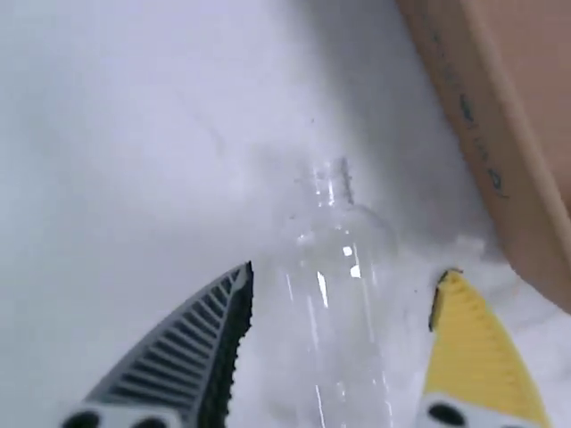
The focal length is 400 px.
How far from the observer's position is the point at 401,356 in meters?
0.159

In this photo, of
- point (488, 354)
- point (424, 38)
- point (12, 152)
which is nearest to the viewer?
point (488, 354)

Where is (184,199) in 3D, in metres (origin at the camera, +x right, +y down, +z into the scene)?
(-0.043, -0.007, 0.168)

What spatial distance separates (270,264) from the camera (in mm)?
164

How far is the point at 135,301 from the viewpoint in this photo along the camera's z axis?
0.175 m

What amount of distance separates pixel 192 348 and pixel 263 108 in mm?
99

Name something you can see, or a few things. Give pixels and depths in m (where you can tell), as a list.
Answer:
- box wall [500,134]: 0.107 m
- clear bottle [335,295]

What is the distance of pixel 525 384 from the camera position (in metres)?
0.083

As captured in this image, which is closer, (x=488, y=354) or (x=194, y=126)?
(x=488, y=354)

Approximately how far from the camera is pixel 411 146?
0.499 feet

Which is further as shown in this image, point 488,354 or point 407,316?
point 407,316

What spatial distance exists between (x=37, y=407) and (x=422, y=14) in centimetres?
22.8

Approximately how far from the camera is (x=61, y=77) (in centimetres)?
17.2

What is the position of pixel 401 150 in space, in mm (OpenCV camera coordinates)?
(44, -25, 153)

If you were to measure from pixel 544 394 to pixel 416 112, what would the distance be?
0.117m

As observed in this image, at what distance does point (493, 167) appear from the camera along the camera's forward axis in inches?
4.80

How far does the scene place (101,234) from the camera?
175 millimetres

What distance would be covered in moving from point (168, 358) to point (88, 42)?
0.143m
